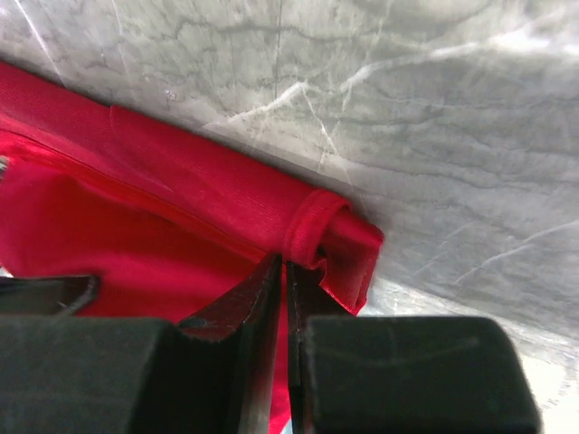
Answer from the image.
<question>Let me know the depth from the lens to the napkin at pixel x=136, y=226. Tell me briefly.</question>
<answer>15.6 cm.</answer>
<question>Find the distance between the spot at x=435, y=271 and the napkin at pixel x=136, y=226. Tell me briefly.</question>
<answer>They're about 12.4 cm apart.</answer>
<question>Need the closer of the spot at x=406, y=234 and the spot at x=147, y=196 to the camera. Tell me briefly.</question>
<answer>That would be the spot at x=406, y=234.</answer>
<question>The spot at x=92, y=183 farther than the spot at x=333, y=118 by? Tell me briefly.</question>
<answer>That's about 8.7 cm.</answer>
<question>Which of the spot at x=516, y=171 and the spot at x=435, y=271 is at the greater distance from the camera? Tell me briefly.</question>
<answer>The spot at x=435, y=271, it's more distant.</answer>
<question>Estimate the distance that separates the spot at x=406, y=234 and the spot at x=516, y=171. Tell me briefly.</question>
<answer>About 3.9 cm apart.</answer>
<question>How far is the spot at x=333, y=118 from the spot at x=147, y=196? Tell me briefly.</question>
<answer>It comes to 10.0 cm.</answer>
